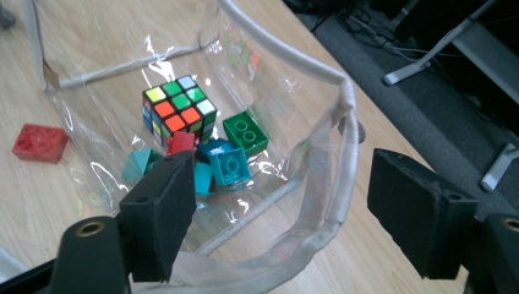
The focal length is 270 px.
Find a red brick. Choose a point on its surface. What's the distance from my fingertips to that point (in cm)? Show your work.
Where the fingertips would meet: at (280, 167), depth: about 11.2 cm
Red brick: at (39, 142), depth: about 24.6 cm
Ahead = object depth - fingertip depth = 24.6 - 11.2 = 13.4 cm
Right of the fingertips: about -21.3 cm
Down from the fingertips: about -1.3 cm
Total distance = sqrt(ahead^2 + right^2 + down^2) = sqrt(13.4^2 + (-21.3)^2 + (-1.3)^2) = 25.2 cm
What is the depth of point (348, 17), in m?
1.58
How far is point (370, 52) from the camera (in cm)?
165.4
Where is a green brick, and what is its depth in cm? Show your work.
Pixel: (245, 132)
Opposite edges: (234, 115), (257, 153)
Size in pixels = sqrt((257 - 234)^2 + (153 - 115)^2) = 44 px
Real size: about 5.1 cm
Distance from the camera = focal length * real size / size in pixels = 270 * 5.1 / 44 = 31.3 cm
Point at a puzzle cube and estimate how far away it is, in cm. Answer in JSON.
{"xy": [179, 110], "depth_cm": 26.4}
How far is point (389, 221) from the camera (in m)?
0.08
